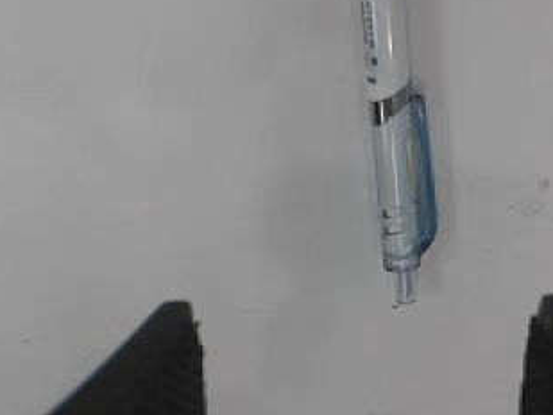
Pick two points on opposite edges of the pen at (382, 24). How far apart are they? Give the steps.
Real span: about 1.2 cm
Endpoints: (363, 26), (407, 22)
Apparent span = sqrt((407 - 363)^2 + (26 - 22)^2) = 44 px
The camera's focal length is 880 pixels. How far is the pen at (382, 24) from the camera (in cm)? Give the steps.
Depth = focal length * real span / apparent span = 880 * 1.2 / 44 = 24.0 cm
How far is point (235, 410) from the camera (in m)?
0.270
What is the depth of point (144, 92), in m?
0.242
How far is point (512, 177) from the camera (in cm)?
24.4
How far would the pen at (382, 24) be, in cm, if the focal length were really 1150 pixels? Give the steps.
Depth = focal length * real span / apparent span = 1150 * 1.2 / 44 = 31.4 cm
